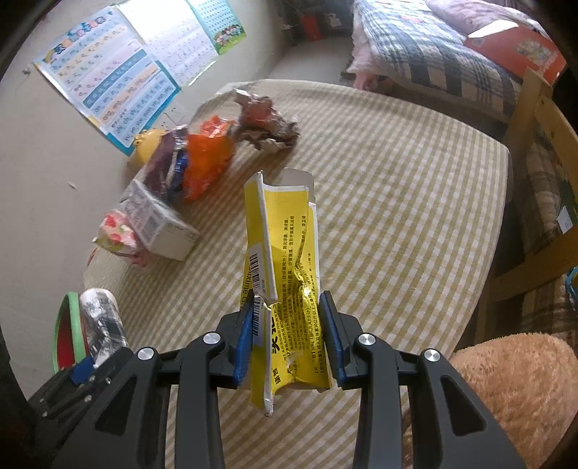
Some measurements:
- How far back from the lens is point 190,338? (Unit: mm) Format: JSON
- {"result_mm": 182}
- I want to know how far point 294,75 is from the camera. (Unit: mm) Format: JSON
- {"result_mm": 1199}
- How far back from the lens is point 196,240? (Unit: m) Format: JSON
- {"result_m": 0.223}
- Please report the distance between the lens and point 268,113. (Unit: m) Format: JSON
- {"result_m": 0.198}
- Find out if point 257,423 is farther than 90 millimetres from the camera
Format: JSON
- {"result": true}
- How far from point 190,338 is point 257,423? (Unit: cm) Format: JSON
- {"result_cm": 10.1}
